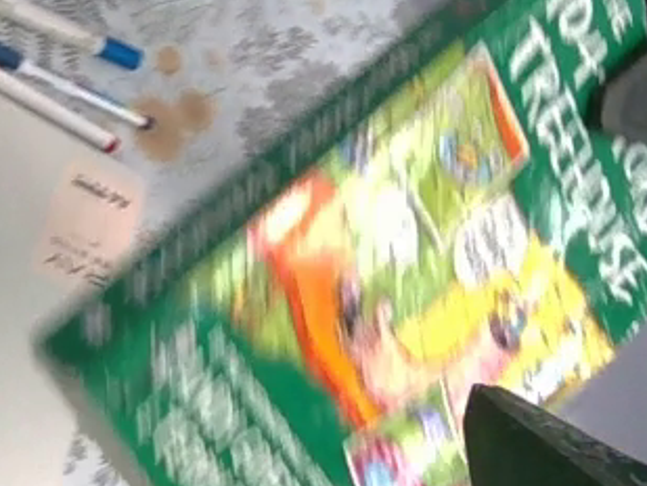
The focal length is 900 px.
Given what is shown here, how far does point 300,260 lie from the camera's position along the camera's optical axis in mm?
222

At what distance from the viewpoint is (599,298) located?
0.965ft

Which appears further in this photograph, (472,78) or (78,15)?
(78,15)

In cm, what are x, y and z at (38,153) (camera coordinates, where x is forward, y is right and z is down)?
(52.6, -17.1, -5.3)

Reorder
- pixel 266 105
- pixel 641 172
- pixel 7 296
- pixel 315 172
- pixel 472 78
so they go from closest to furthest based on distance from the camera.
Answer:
pixel 315 172, pixel 472 78, pixel 641 172, pixel 7 296, pixel 266 105

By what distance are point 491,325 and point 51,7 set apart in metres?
0.41

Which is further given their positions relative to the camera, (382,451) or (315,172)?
(382,451)

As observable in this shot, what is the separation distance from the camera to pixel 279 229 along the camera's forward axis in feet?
0.71

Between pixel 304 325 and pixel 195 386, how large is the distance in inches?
1.29

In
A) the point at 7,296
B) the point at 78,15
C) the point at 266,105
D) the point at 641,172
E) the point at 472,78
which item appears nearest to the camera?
the point at 472,78

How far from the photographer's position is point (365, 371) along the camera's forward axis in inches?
9.56

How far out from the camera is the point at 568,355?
0.29 metres

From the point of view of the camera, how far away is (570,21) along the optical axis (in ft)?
0.84

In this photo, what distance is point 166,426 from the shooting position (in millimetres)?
208

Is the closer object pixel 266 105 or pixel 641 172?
pixel 641 172

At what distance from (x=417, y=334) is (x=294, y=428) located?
4.5 centimetres

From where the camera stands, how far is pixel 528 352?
11.07 inches

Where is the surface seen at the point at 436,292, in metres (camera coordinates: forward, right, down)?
(0.252, 0.030, 0.014)

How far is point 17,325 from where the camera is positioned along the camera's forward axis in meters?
0.48

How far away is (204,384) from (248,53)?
1.710 ft

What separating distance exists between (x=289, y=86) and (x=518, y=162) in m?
0.49

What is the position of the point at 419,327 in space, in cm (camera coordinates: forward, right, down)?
(25.1, 2.6, 2.4)
